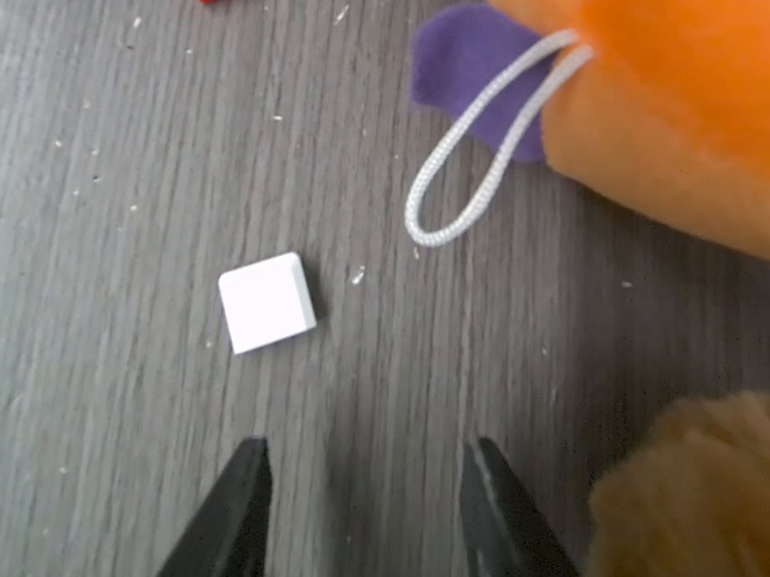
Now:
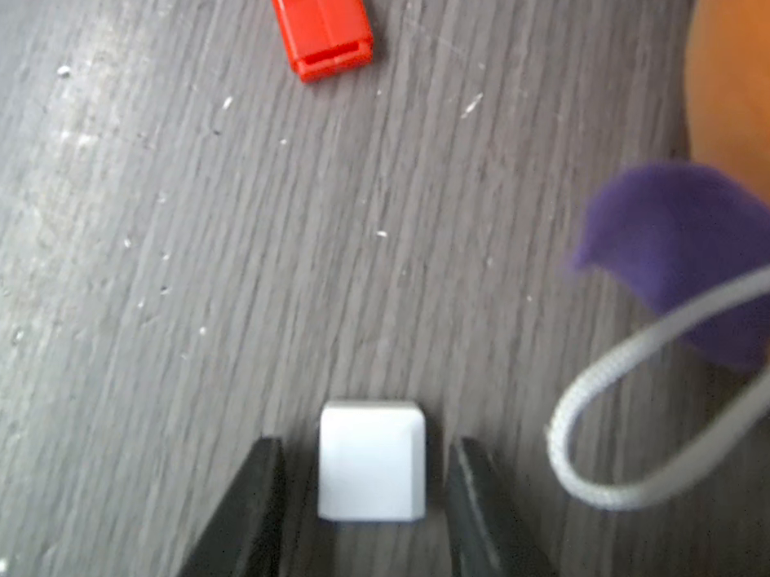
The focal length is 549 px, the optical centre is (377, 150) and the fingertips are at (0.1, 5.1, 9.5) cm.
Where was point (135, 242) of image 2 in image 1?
[66, 142]
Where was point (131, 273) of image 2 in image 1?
[65, 168]
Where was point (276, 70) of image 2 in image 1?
out of view
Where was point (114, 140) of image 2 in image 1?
[36, 59]
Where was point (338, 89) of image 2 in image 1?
[232, 7]
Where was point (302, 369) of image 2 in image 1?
[222, 228]
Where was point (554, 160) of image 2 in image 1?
[407, 52]
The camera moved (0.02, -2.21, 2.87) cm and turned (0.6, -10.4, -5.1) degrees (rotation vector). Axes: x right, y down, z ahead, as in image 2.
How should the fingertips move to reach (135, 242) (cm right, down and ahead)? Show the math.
Match in image 1: (66, 142)
Lens distortion: small
Corrected for the turn = (66, 142) rotated by (-0.6, 10.4, 5.1) degrees = (188, 127)
Parallax in y = 127 − 242 = -115 px
Pixels from centre = 127 − 150 = -23 px
Depth = (focal length × move down − pixels from centre × move ahead) / parallax = (549 × (-2.21) − (-23) × 2.87) / (-115) = (-1213.29 − (-66.01)) / (-115) = -1147.28 / (-115) = 10.0 cm
Right of the camera ≈ -4.3 cm
Down from the camera ≈ 1.5 cm
From the fingertips = (right, down, depth) − fingertips = (-4.3, 1.5, 10.0) − (0.1, 5.1, 9.5) = (-4.4, -3.6, 0.5) cm
If I closed now, would that point be between the fingertips? no
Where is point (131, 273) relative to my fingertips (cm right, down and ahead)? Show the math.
Match in image 1: (65, 168)
Lens distortion: small
Corrected for the turn = (65, 168) rotated by (-0.6, 10.4, 5.1) degrees = (185, 151)
Parallax in y = 151 − 273 = -122 px
Pixels from centre = 151 − 150 = 1 px
Depth = (focal length × move down − pixels from centre × move ahead) / parallax = (549 × (-2.21) − 1 × 2.87) / (-122) = (-1213.29 − 2.87) / (-122) = -1216.16 / (-122) = 10.0 cm
Right of the camera = (x − centre x) × depth / focal length = (131 − 377) × 10.0 / 549 = -4.5 cm
Down from the camera = (y − centre y) × depth / focal length = (273 − 150) × 10.0 / 549 = 2.2 cm
From the fingertips = (right, down, depth) − fingertips = (-4.5, 2.2, 10.0) − (0.1, 5.1, 9.5) = (-4.6, -2.9, 0.5) cm
If I closed now, would that point be between the fingertips? no
